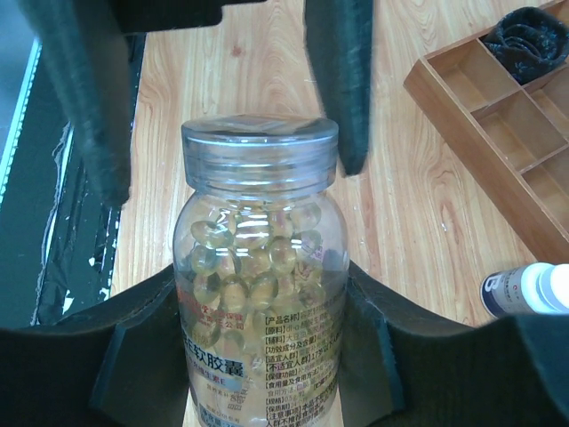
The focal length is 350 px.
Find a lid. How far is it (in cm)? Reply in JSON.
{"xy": [554, 280], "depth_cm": 28.6}
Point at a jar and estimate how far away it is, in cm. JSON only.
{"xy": [261, 260], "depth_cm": 7.9}
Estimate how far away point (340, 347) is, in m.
0.109
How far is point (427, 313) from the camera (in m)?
0.081
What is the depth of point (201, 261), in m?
0.083
